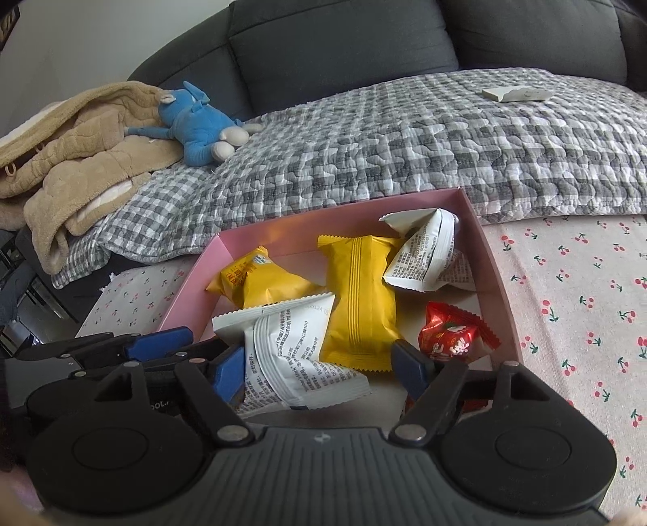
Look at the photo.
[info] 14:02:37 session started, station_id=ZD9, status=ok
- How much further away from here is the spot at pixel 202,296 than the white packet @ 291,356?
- 0.141m
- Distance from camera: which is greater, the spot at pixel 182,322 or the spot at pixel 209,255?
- The spot at pixel 209,255
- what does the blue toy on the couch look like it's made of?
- it looks like soft plush fabric.
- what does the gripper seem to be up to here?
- picking up or placing snack packets
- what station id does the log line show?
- ZD9
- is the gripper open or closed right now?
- open
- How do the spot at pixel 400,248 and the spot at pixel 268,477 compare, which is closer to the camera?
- The spot at pixel 268,477
